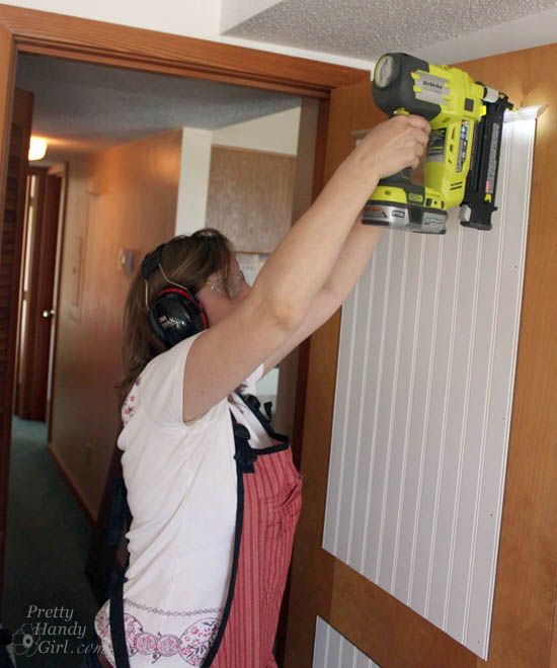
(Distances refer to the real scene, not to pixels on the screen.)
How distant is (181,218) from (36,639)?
1.96 meters

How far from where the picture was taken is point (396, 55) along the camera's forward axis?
1202 millimetres

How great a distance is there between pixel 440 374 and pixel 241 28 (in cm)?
97

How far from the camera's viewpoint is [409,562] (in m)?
1.76

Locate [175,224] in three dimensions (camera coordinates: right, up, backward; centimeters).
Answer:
(-48, 52, -366)

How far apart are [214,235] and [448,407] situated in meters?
0.61

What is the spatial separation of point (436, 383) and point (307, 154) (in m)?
0.96

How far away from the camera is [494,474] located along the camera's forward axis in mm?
1537

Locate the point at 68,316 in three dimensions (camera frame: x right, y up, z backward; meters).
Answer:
(-1.55, 0.13, -5.75)

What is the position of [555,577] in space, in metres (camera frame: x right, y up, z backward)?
(0.50, -0.44, -1.42)

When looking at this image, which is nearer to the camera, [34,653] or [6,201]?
[6,201]

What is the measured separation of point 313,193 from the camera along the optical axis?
7.39ft

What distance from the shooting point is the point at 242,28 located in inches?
75.3

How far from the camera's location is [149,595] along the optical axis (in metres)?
1.46

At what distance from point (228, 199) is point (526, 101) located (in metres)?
2.58

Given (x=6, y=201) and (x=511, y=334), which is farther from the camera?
(x=6, y=201)

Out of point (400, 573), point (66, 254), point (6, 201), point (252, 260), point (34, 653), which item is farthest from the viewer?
point (66, 254)

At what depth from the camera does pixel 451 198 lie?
140 cm

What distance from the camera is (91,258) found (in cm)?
516

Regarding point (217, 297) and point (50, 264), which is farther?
point (50, 264)

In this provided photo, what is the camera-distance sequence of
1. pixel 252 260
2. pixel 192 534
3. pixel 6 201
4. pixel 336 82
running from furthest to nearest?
pixel 252 260
pixel 6 201
pixel 336 82
pixel 192 534

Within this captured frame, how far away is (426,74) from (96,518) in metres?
3.70

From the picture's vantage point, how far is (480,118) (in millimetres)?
1402
